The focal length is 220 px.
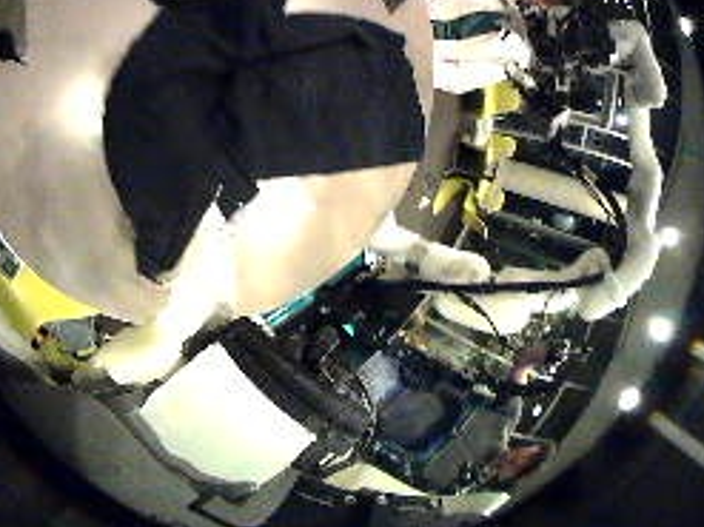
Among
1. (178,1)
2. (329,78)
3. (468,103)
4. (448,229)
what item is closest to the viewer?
(178,1)

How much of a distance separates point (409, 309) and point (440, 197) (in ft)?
8.386

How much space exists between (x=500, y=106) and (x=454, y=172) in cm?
114.5

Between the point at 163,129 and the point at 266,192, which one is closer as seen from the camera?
the point at 163,129

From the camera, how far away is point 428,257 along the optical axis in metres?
0.542

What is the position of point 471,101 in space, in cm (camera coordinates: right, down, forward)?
(168.7, -188.9, 208.6)

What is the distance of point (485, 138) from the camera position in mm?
2983

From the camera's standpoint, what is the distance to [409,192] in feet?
6.928

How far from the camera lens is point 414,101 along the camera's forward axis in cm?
37.4

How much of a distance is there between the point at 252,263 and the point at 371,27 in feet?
1.400

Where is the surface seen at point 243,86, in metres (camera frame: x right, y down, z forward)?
(-0.116, -0.178, 0.156)

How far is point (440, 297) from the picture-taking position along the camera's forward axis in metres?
0.505

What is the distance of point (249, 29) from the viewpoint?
0.112 m

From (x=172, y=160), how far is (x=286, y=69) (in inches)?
6.84

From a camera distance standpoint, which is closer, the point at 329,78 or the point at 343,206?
the point at 329,78

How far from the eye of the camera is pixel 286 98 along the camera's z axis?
0.199m

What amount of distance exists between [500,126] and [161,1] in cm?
452.2

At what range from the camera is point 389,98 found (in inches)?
12.59

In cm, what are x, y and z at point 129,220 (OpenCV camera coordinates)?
(-23.1, -1.7, 15.7)

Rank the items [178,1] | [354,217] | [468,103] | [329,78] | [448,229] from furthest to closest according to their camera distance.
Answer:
1. [448,229]
2. [468,103]
3. [354,217]
4. [329,78]
5. [178,1]

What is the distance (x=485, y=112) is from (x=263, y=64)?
306.1cm

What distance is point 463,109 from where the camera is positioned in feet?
7.553

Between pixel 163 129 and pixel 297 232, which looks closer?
pixel 163 129
